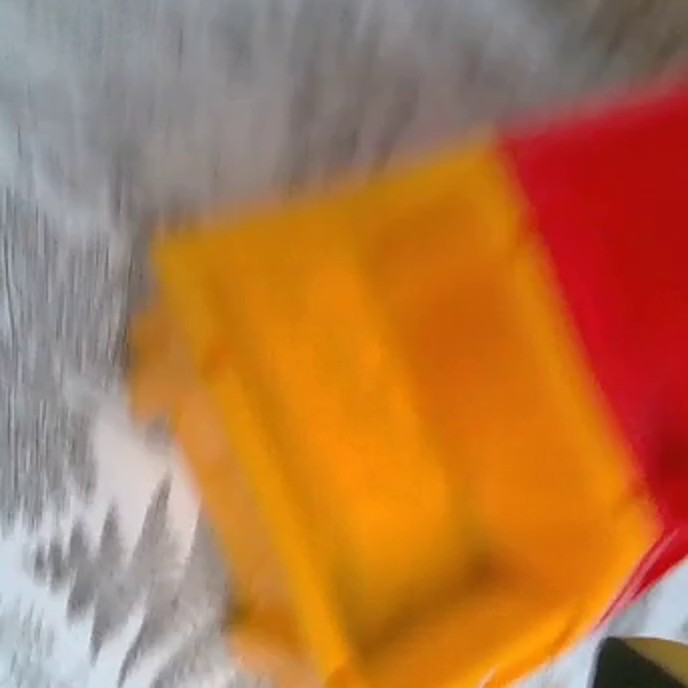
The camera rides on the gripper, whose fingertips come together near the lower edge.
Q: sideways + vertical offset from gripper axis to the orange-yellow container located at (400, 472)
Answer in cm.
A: right: 5.8 cm / down: 8.9 cm
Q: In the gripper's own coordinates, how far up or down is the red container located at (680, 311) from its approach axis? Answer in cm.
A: down: 4.1 cm
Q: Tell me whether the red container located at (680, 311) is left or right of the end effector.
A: right
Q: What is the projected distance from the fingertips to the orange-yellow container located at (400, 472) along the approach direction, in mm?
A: 191 mm
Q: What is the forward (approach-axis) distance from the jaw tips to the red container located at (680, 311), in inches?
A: 9.5 in
